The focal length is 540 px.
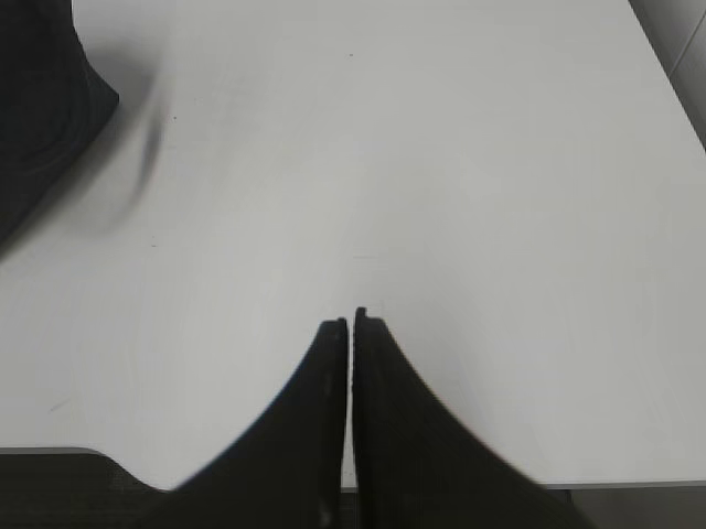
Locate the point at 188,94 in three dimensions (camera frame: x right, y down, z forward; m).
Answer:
(-0.151, -0.136, 0.492)

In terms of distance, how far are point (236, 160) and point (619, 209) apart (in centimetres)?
30.1

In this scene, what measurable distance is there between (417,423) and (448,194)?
1.160ft

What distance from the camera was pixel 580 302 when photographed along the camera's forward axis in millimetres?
365

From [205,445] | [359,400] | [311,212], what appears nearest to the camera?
[359,400]

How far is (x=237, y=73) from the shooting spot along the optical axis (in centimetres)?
50.6

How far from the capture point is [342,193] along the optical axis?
0.424 metres

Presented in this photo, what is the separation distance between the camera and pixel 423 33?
1.758 ft

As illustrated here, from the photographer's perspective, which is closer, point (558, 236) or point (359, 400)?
point (359, 400)

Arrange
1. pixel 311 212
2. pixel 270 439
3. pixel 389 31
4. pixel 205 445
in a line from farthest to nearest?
pixel 389 31 → pixel 311 212 → pixel 205 445 → pixel 270 439

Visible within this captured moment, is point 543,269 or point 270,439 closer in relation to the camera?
point 270,439

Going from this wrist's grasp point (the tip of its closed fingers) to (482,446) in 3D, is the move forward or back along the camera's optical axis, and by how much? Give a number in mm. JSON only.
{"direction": "back", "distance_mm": 47}

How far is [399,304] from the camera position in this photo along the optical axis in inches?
14.47

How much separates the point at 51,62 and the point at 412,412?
37.0cm

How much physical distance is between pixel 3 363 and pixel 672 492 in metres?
0.412

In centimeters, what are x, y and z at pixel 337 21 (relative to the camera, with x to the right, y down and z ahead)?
(-1.9, -22.5, 54.9)

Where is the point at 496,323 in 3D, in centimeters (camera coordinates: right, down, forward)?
(9.4, 5.2, 35.9)

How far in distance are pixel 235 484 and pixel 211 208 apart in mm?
372

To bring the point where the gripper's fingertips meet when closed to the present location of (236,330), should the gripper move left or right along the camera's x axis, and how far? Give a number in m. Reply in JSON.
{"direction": "left", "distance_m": 0.078}

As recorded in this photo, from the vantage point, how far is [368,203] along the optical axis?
41.7cm

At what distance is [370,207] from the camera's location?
16.36 inches

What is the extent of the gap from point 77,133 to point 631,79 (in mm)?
465

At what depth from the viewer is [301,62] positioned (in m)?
0.514

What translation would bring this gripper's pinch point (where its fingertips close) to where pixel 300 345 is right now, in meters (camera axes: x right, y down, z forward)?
(-0.035, 0.041, 0.232)

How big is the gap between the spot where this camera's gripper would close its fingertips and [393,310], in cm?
24.7

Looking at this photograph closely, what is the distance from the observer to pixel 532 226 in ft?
1.318

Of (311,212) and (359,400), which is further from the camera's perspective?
(311,212)
